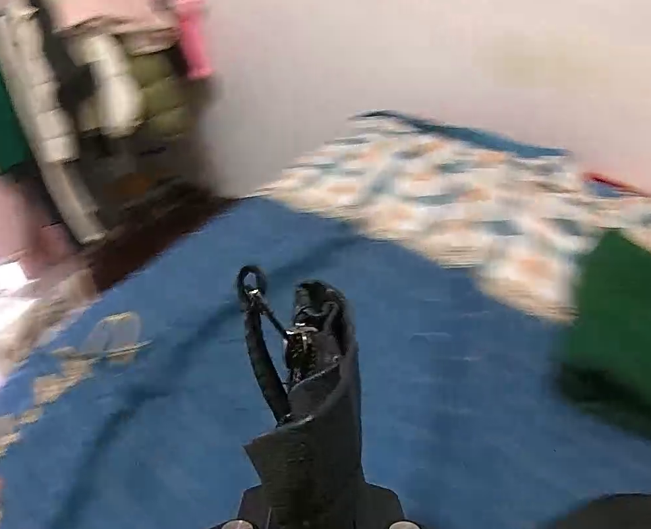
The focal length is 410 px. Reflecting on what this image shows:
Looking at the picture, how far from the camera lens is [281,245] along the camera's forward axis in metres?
0.556

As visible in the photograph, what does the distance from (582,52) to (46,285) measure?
1697 millimetres

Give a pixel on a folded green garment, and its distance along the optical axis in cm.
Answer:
[650, 347], 29.8 cm

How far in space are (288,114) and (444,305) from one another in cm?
99.6

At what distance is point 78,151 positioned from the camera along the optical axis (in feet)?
3.286

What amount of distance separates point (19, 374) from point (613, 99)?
120.1 cm

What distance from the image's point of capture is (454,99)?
93.6 cm

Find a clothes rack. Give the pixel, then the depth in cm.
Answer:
(63, 95), 89.9 cm

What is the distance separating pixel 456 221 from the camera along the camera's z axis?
0.599m

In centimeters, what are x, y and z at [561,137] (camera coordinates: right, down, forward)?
(55.4, -33.0, 82.1)

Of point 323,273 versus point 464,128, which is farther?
point 464,128

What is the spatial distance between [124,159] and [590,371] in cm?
146.5

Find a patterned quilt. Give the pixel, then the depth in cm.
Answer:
(445,195), 66.3 cm

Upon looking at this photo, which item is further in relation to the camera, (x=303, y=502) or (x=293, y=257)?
(x=293, y=257)

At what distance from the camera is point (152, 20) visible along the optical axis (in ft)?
3.224

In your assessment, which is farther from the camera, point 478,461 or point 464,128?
point 464,128

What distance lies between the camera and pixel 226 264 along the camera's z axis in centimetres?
53.0

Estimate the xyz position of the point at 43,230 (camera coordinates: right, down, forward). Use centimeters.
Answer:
(-93.4, -15.9, 111.9)

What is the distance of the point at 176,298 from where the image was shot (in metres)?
0.478

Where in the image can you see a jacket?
[313,425]

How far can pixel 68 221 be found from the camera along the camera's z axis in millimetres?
1066
